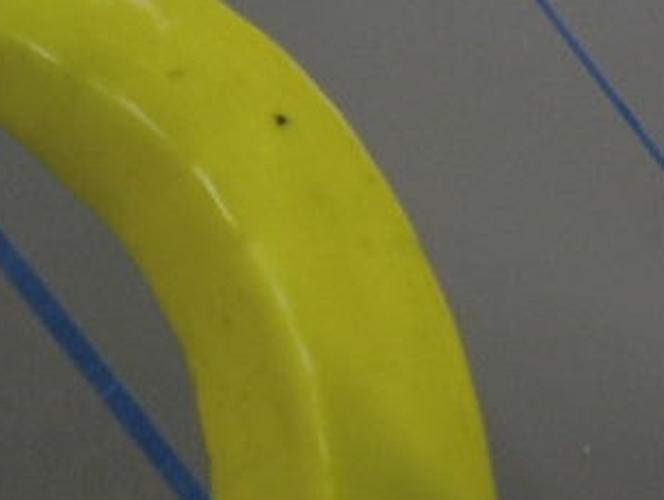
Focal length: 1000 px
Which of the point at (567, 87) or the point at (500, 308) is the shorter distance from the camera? point at (500, 308)
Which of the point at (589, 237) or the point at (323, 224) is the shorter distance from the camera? point at (323, 224)
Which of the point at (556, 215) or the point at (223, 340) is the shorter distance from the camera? point at (223, 340)
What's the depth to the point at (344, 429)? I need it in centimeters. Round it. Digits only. 13
